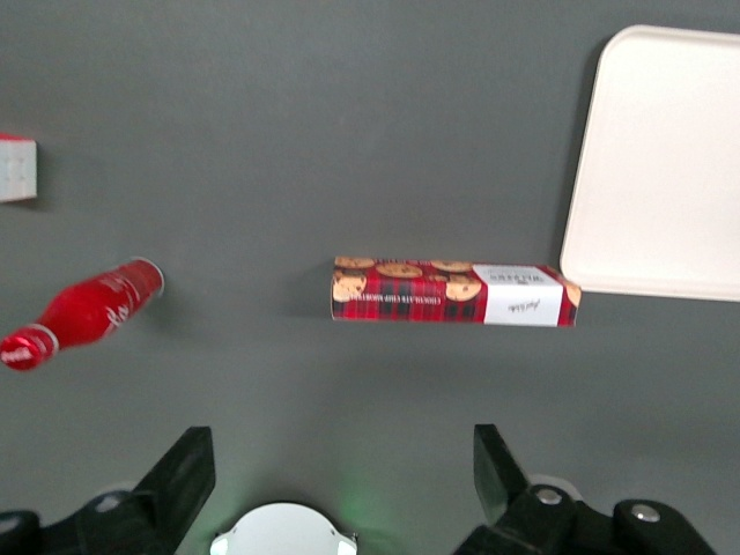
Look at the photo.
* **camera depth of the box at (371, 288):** 404 millimeters
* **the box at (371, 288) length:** 235 millimeters
